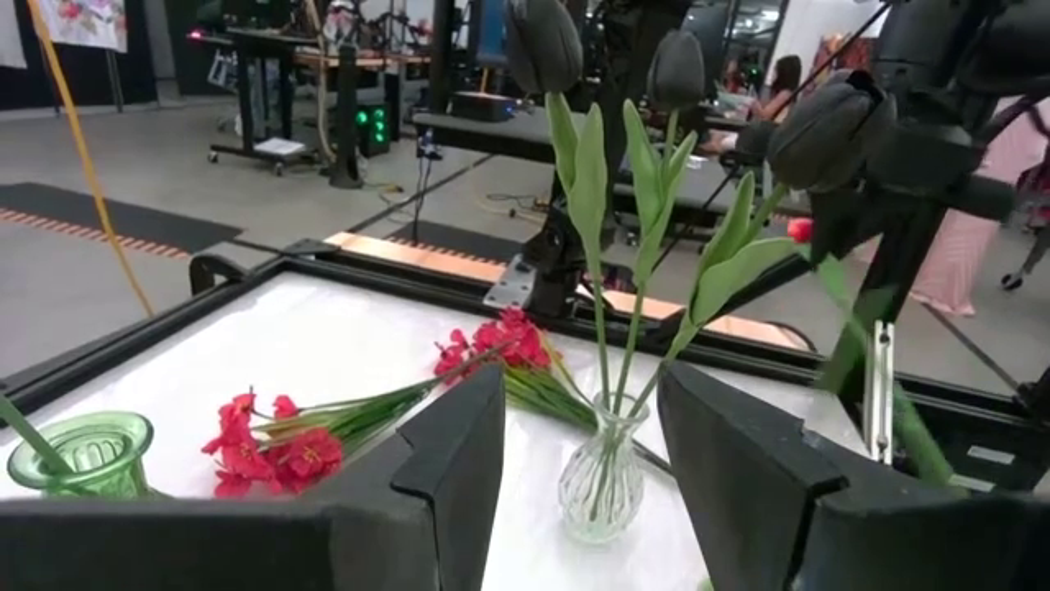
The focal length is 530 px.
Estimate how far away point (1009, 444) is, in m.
0.60
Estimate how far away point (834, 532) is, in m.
0.05
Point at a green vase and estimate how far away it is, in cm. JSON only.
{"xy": [100, 440], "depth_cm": 24.2}
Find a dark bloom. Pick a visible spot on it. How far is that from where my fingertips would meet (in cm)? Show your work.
Where the fingertips would meet: pixel (578, 393), depth ~ 11.0 cm
Dark bloom: pixel (545, 50), depth ~ 23.7 cm
Ahead = object depth - fingertip depth = 23.7 - 11.0 = 12.7 cm
Right of the fingertips ~ -0.3 cm
Down from the fingertips ~ -13.1 cm
Straight-line distance = sqrt(ahead**2 + right**2 + down**2) = sqrt(12.7**2 + (-0.3)**2 + (-13.1)**2) = 18.2 cm
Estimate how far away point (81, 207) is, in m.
3.02
